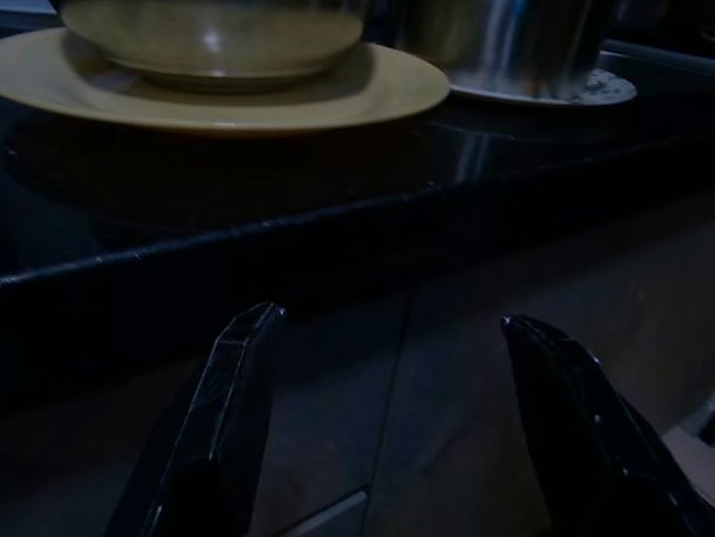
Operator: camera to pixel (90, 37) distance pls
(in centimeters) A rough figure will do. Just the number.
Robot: 21
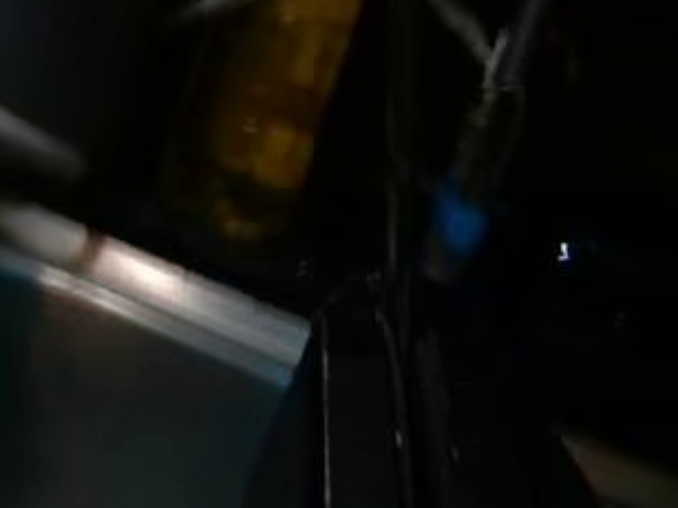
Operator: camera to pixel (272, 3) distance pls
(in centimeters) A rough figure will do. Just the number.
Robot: 44
